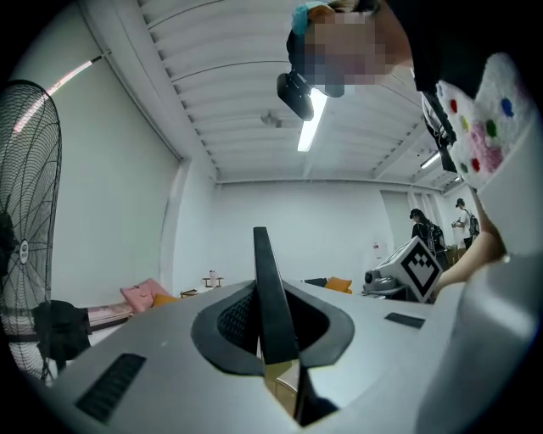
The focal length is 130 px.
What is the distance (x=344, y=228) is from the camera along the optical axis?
7.919 feet

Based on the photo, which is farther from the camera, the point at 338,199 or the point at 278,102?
the point at 338,199

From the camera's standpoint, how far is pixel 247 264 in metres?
2.191

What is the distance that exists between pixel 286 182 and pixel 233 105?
1.774m

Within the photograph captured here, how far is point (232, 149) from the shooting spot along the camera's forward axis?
2024 mm

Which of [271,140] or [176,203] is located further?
[271,140]

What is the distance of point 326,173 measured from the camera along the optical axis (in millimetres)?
2650

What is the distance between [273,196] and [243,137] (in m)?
1.252

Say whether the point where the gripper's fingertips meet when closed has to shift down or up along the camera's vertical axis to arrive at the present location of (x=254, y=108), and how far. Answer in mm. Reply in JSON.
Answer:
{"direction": "up", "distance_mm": 1474}

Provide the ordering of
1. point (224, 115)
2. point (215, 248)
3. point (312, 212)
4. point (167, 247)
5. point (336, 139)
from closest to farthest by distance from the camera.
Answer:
point (167, 247) → point (224, 115) → point (336, 139) → point (215, 248) → point (312, 212)

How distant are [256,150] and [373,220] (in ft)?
9.577

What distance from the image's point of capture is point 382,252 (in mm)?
1865

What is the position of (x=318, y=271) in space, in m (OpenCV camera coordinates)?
(0.893, 0.983, 2.170)

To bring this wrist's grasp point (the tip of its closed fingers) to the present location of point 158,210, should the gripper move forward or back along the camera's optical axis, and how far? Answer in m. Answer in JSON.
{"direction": "forward", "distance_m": 1.136}

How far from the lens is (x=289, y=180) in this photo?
2.724 metres

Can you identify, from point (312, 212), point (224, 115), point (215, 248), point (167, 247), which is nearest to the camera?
point (167, 247)

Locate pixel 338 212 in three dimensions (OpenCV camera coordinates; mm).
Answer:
(1461, -128, 2518)

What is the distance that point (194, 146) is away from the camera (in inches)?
63.62

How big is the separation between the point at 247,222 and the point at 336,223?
1795 mm

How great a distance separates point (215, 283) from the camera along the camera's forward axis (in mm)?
1738

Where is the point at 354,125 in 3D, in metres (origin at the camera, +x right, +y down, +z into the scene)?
(1.279, -1.409, 1.482)

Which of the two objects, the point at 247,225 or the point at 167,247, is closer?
the point at 167,247

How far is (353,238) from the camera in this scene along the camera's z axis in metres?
2.349

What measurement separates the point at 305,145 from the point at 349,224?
184.1cm

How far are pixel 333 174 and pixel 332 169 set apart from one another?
5.04 inches

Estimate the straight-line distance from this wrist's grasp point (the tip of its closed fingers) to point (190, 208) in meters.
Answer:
1.967

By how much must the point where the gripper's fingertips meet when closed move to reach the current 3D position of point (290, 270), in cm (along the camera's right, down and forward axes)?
(36.0, 88.7, 206.4)
